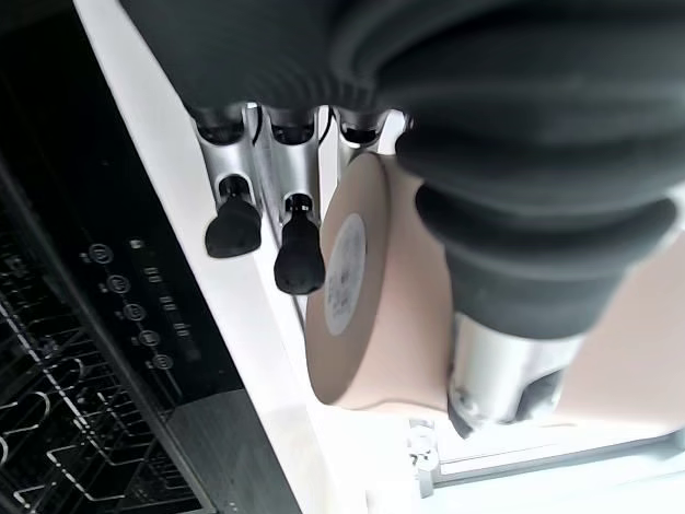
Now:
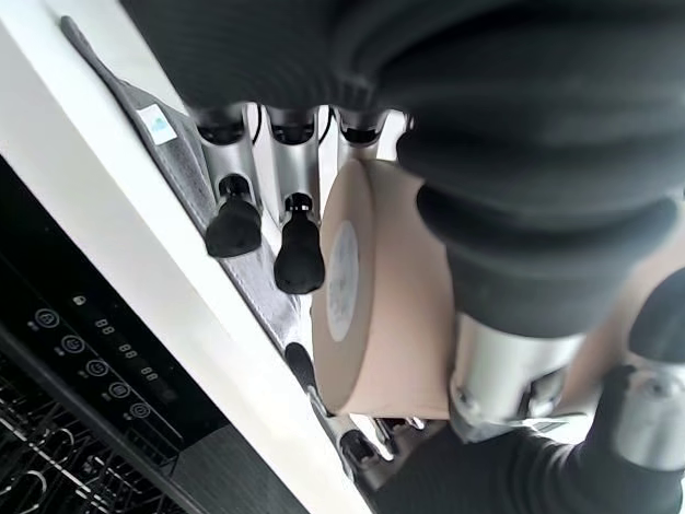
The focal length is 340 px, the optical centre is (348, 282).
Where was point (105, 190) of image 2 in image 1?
hidden
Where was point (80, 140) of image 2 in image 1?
hidden
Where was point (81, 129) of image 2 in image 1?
hidden
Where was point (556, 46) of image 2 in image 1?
on the gripper
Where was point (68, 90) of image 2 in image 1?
hidden
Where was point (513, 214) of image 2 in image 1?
on the gripper
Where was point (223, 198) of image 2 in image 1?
on the gripper
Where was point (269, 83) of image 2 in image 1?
on the gripper
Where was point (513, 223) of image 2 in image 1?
on the gripper
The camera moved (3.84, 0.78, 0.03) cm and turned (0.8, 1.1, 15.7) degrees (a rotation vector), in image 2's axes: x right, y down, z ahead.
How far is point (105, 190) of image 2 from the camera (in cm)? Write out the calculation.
Same point in image 1: hidden, so can't triangulate
Depth by eye ≈ 19.1 cm
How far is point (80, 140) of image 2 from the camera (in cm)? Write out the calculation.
Same point in image 1: hidden, so can't triangulate
Depth by eye ≈ 18.0 cm
